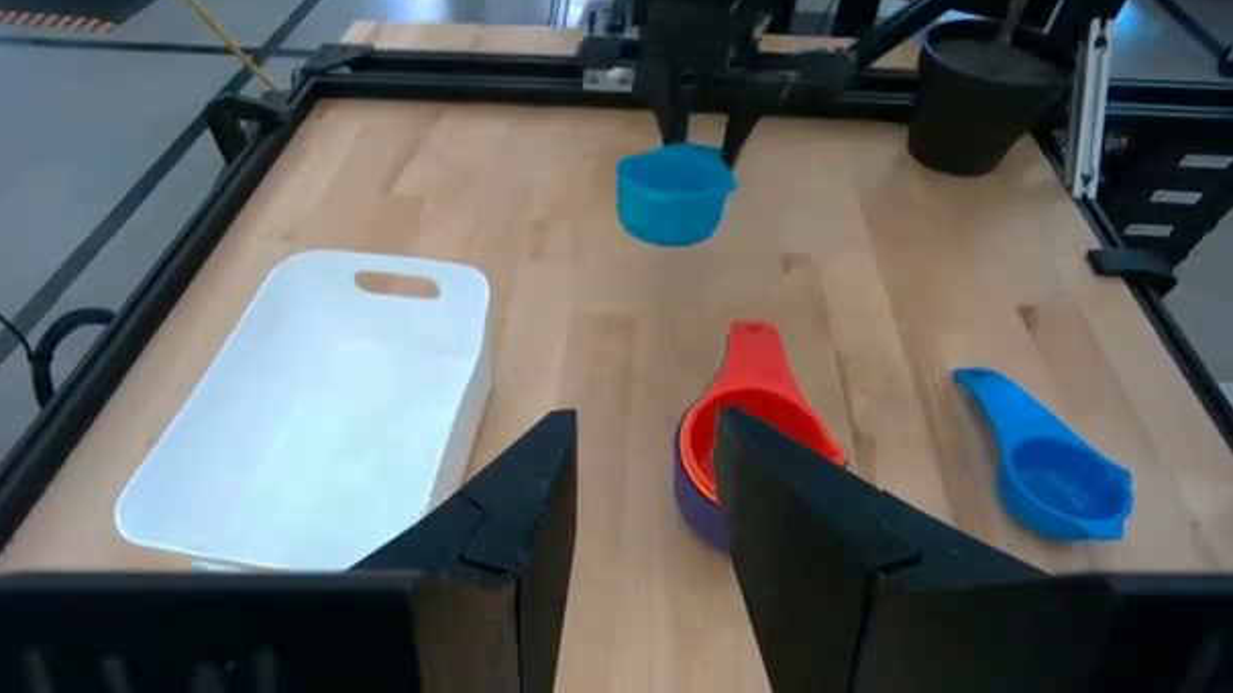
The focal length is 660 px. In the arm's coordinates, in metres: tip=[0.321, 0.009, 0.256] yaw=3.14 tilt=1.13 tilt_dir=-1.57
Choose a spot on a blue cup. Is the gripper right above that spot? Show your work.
Blue cup: at (675, 180)
Spot straight below the gripper: below the picture
Gap right in the picture ≈ 0.046 m
Gap up in the picture ≈ 0.311 m
Picture right, in the arm's axes = (cos(yaw), sin(yaw)) = (cos(3.14), sin(3.14)) = (-1.000, 0.002)
Picture up, in the arm's axes = (-sin(yaw), cos(yaw)) = (-0.002, -1.000)
Move = gap right × picture right + gap up × picture up = 0.046 × (-1.000, 0.002) + 0.311 × (-0.002, -1.000) = (-0.047, -0.311) m
Target = tip + move = (0.321, 0.009) + (-0.047, -0.311) = (0.274, -0.302) m
Length of the move = √((-0.047)² + (-0.311)²) = 0.315 m
Lined up (within 0.02 m)? 0.315 ≥ 0.02, so no
